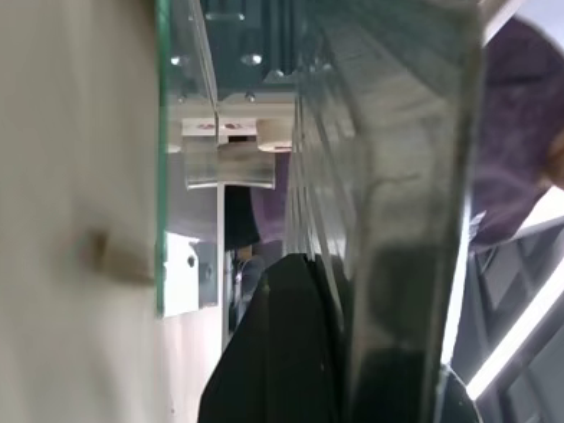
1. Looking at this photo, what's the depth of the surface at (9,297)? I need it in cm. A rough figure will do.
16 cm
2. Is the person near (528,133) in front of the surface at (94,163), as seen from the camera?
nope
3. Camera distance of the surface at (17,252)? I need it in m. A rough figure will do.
0.16 m
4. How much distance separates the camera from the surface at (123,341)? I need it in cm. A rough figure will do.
24 cm
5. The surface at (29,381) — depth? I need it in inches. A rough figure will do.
7 in
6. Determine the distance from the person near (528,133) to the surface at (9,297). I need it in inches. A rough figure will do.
34 in
